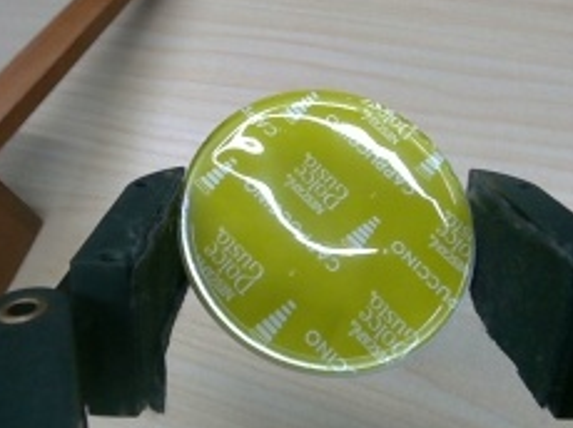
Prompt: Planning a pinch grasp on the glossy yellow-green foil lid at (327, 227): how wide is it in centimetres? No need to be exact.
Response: around 5 centimeters

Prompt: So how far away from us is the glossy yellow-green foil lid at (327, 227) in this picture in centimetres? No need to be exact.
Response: around 8 centimeters

